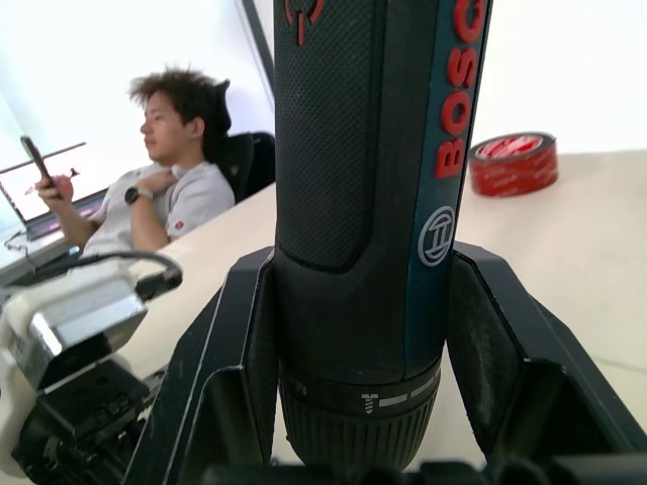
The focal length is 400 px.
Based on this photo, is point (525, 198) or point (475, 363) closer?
point (475, 363)

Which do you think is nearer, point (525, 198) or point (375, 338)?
point (375, 338)

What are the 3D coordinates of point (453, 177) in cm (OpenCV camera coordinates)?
(2.2, -1.1, 6.7)

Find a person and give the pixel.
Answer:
(166, 172)

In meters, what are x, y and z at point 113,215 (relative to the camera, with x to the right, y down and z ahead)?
(-0.589, -0.070, 1.087)

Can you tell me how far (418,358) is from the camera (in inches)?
3.08

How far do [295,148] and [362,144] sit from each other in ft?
0.044

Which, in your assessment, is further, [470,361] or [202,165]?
[202,165]

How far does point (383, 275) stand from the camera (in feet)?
0.225

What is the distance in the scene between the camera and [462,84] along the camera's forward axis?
0.202ft

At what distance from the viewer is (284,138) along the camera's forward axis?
0.071m

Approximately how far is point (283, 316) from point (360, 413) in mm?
26

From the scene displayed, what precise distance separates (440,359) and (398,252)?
3.3 cm

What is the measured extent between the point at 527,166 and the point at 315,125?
18.81 inches

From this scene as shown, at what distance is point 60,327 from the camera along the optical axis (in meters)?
0.140

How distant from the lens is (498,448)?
65 mm

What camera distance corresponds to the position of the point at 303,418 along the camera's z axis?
89mm

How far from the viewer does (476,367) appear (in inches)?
2.78
